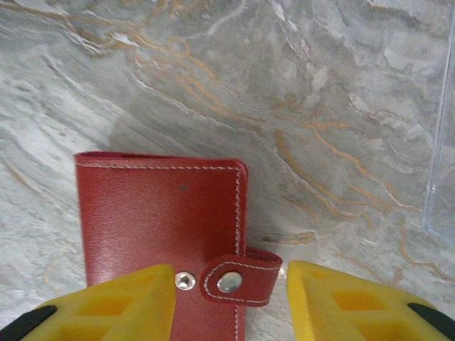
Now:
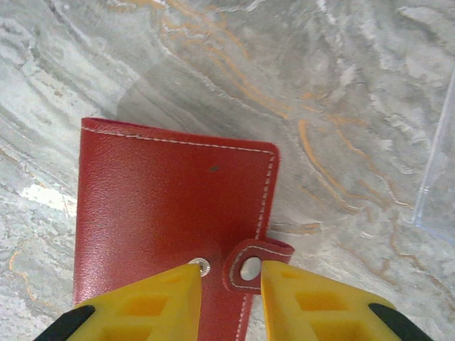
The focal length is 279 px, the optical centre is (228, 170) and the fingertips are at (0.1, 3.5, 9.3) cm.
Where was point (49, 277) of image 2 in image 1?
[74, 289]
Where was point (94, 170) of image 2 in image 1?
[87, 198]
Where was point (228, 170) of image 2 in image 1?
[198, 188]
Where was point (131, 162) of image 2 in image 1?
[113, 189]
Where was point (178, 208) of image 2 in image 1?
[159, 227]
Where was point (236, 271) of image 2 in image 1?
[214, 284]
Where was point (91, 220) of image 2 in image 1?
[90, 240]
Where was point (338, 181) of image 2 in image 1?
[327, 187]
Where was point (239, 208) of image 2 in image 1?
[215, 223]
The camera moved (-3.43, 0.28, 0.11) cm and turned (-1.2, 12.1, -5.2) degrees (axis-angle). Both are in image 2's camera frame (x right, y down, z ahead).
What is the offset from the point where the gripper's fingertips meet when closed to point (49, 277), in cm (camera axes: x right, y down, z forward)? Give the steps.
Match in image 1: (74, 289)
Lens distortion: small
With the camera's turn undone = (74, 289) rotated by (1.2, -12.1, 5.2) degrees = (-25, 281)
Disparity in x = -25 - 49 = -74 px
Pixels from centre = -25 - 228 = -253 px
Depth = (focal length · move right - pixels from centre · move ahead) / disparity = (279 · (-3.43) - (-253) · 0.11) / (-74) = (-956.97 - (-27.83)) / (-74) = -929.14 / (-74) = 12.6 cm
Right of the camera = (x - centre x) · depth / focal length = (49 - 228) · 12.6 / 279 = -8.1 cm
Down from the camera = (y - centre y) · depth / focal length = (277 - 170) · 12.6 / 279 = 4.8 cm
Offset = (right, down, depth) - fingertips = (-8.1, 4.8, 12.6) - (0.1, 3.5, 9.3) = (-8.2, 1.3, 3.3) cm
Is that point where the fingertips would close? no
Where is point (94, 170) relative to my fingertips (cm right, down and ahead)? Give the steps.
Match in image 1: (87, 198)
Lens distortion: small
With the camera's turn undone = (87, 198) rotated by (1.2, -12.1, 5.2) degrees = (1, 178)
Disparity in x = 1 - 94 = -93 px
Pixels from centre = 1 - 228 = -227 px
Depth = (focal length · move right - pixels from centre · move ahead) / disparity = (279 · (-3.43) - (-227) · 0.11) / (-93) = (-956.97 - (-24.97)) / (-93) = -932 / (-93) = 10.0 cm
Right of the camera = (x - centre x) · depth / focal length = (94 - 228) · 10.0 / 279 = -4.8 cm
Down from the camera = (y - centre y) · depth / focal length = (170 - 170) · 10.0 / 279 = 0.0 cm
Offset = (right, down, depth) - fingertips = (-4.8, 0.0, 10.0) - (0.1, 3.5, 9.3) = (-4.9, -3.5, 0.7) cm
Is that point where the fingertips would close? no
